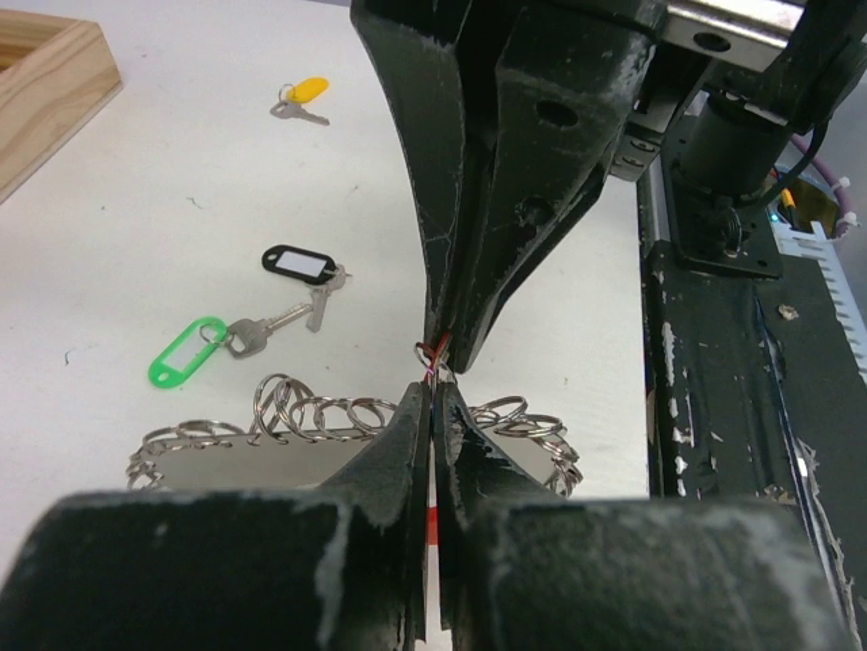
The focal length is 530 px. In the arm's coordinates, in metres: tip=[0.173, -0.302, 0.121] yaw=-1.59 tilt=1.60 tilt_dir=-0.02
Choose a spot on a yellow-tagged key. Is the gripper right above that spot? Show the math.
Yellow-tagged key: at (302, 94)
Going straight down, the gripper lands at: (428, 532)
Gap right in the image ≈ -0.115 m
Gap up in the image ≈ 0.375 m
Image right, in the arm's axes = (cos(yaw), sin(yaw)) = (cos(-1.59), sin(-1.59)) = (-0.019, -1.000)
Image up, in the arm's axes = (-sin(yaw), cos(yaw)) = (1.000, -0.019)
Move = gap right · image right + gap up · image up = -0.115 · (-0.019, -1.000) + 0.375 · (1.000, -0.019) = (0.377, 0.108) m
Goal = tip + move = (0.173, -0.302) + (0.377, 0.108) = (0.550, -0.194) m
Length of the move = √(0.377² + 0.108²) = 0.392 m
Lined up (within 0.02 m)? 0.392 ≥ 0.02, so no
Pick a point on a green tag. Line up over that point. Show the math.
Green tag: at (203, 335)
Going straight down, the gripper lands at: (428, 532)
Gap right in the image ≈ -0.125 m
Gap up in the image ≈ 0.104 m
Image right, in the arm's axes = (cos(yaw), sin(yaw)) = (cos(-1.59), sin(-1.59)) = (-0.019, -1.000)
Image up, in the arm's axes = (-sin(yaw), cos(yaw)) = (1.000, -0.019)
Move = gap right · image right + gap up · image up = -0.125 · (-0.019, -1.000) + 0.104 · (1.000, -0.019) = (0.106, 0.123) m
Goal = tip + move = (0.173, -0.302) + (0.106, 0.123) = (0.279, -0.179) m
Length of the move = √(0.106² + 0.123²) = 0.162 m
Lined up before the move (within 0.02 m)? 0.162 ≥ 0.02, so no
